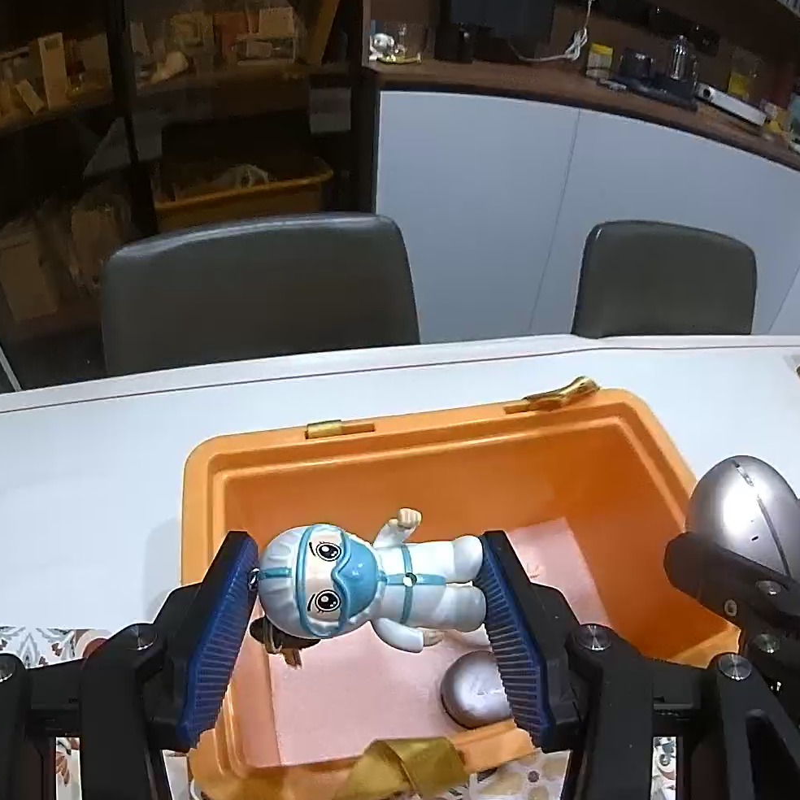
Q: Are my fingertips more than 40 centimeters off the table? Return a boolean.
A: false
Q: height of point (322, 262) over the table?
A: 6.9 centimeters
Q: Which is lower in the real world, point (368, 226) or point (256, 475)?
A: point (368, 226)
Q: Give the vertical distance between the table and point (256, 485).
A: 12.3 centimeters
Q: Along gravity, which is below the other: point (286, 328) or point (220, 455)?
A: point (286, 328)
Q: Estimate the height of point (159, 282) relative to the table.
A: 7.3 centimeters
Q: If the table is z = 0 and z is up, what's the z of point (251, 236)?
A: 10.3 centimeters
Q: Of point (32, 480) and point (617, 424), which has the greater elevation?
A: point (617, 424)
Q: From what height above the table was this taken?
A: 36.1 centimeters
